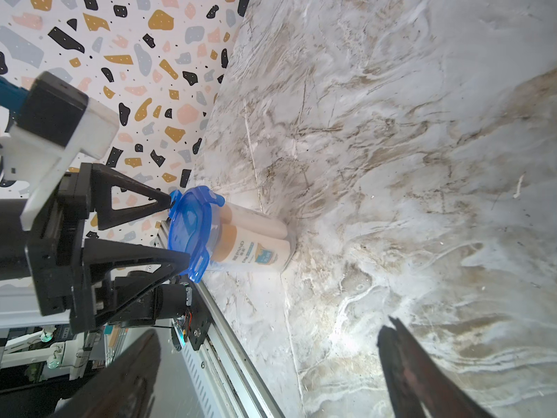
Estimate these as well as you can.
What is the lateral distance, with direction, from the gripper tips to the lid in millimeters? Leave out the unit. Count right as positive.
-87
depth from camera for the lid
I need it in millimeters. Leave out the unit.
249
